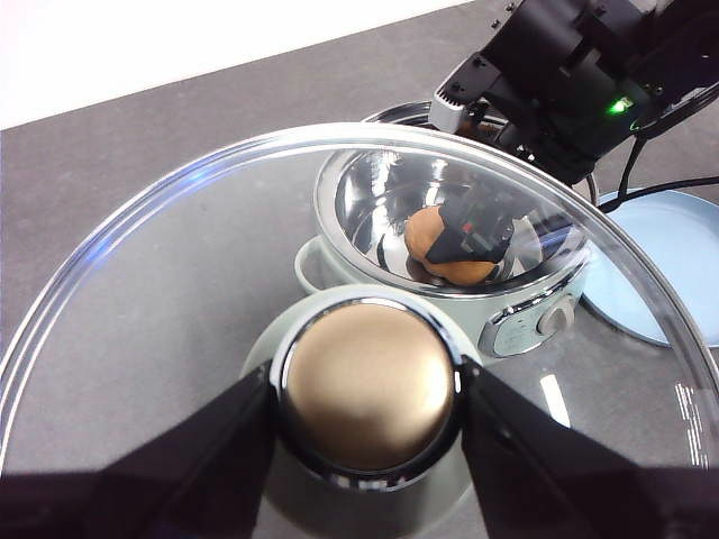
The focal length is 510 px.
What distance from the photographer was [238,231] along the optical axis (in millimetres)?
576

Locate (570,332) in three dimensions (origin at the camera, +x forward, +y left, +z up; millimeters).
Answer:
(491, -194, -60)

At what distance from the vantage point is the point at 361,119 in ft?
2.33

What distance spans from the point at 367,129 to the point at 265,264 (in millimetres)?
369

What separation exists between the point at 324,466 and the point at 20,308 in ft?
1.89

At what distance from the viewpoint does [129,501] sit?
0.202 ft

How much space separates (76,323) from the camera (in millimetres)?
527

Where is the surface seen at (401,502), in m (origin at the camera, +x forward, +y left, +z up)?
(0.117, -0.008, -0.053)

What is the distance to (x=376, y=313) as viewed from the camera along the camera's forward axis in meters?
0.12

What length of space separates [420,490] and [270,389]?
1.64 inches

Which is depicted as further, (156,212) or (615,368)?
(615,368)

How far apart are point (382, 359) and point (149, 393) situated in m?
0.43

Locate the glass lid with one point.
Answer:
(169, 337)

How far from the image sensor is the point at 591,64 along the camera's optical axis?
0.28 m

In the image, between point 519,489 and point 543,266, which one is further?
point 543,266

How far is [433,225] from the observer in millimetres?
407

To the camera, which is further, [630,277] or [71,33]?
[71,33]

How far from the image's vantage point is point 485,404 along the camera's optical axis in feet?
0.33
